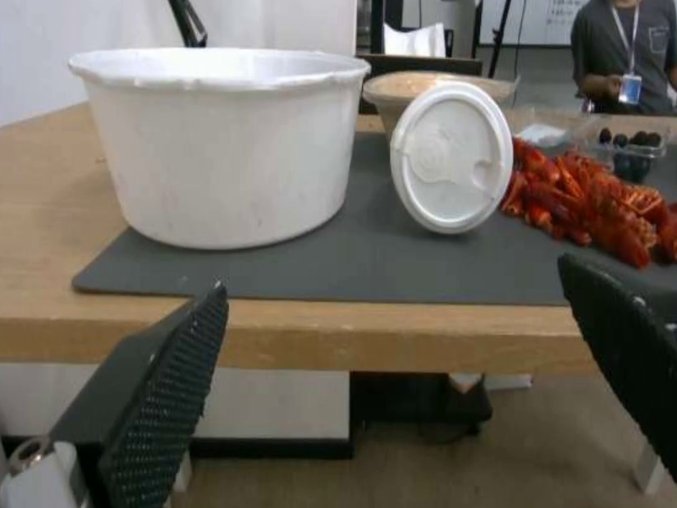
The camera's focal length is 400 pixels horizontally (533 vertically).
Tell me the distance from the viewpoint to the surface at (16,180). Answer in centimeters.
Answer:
approx. 42.3 centimeters
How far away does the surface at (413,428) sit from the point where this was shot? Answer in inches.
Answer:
approx. 48.0 inches
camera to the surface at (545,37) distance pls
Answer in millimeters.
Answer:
approx. 2406 millimeters
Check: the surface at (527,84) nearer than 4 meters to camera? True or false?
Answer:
true
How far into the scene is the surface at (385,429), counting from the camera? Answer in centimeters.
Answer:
approx. 121.9 centimeters
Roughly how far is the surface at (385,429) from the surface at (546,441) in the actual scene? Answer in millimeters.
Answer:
approx. 489 millimeters
